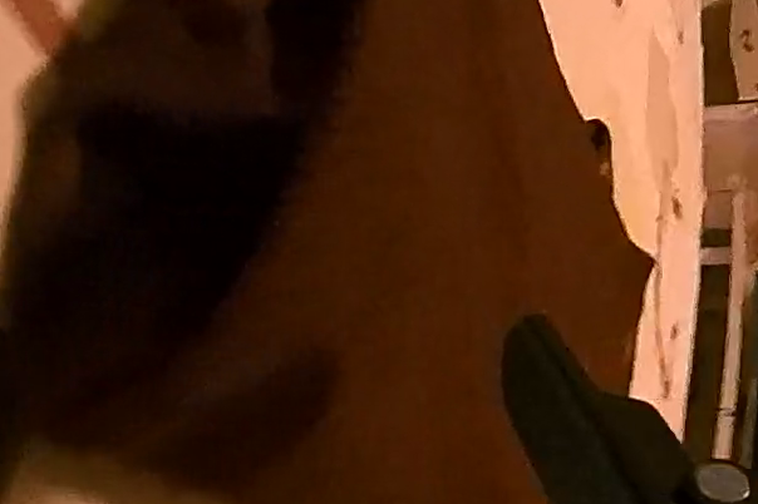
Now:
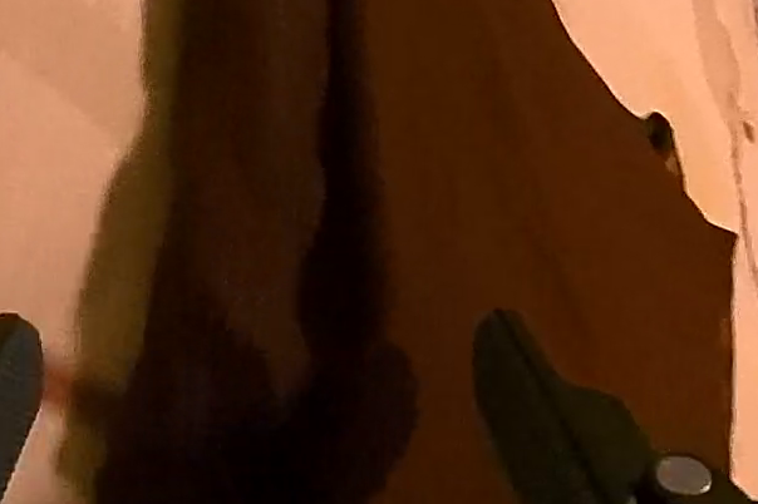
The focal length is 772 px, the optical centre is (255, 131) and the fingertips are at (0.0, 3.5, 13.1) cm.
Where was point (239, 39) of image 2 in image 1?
out of view
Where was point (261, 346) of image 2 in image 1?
[239, 6]
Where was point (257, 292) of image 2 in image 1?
out of view
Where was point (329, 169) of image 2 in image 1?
out of view
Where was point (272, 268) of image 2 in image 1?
out of view
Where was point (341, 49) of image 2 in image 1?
out of view
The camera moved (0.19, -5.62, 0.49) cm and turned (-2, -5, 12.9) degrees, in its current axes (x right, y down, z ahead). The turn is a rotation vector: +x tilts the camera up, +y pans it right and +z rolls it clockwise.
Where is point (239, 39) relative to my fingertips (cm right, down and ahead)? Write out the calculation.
Same point in image 1: out of view, so can't triangulate
Depth by eye ≈ 13.9 cm
Right of the camera = (x - centre x) × depth / focal length = (239 - 255) × 13.9 / 772 = -0.3 cm
Down from the camera = (y - centre y) × depth / focal length = (39 - 131) × 13.9 / 772 = -1.7 cm
Offset = (right, down, depth) - fingertips = (-0.3, -1.7, 13.9) - (0.0, 3.5, 13.1) = (-0.3, -5.2, 0.8) cm
Would the fingertips close on that exact spot? no
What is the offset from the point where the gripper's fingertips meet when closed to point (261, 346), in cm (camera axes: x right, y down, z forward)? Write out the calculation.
Same point in image 1: (239, 6)
Lens distortion: small
Without the rotation = (239, 6) rotated by (2, 5, -12.9) degrees = (275, -22)
Shift in y = -22 - 346 = -368 px
Pixels from centre = -22 - 131 = -153 px
Depth = (focal length × move down - pixels from centre × move ahead) / shift = (772 × (-5.62) - (-153) × 0.49) / (-368) = (-4338.64 - (-74.97)) / (-368) = -4263.67 / (-368) = 11.6 cm
Right of the camera = (x - centre x) × depth / focal length = (261 - 255) × 11.6 / 772 = 0.1 cm
Down from the camera = (y - centre y) × depth / focal length = (346 - 131) × 11.6 / 772 = 3.2 cm
Offset = (right, down, depth) - fingertips = (0.1, 3.2, 11.6) - (0.0, 3.5, 13.1) = (0.1, -0.3, -1.5) cm
Would the fingertips close on that exact spot? yes
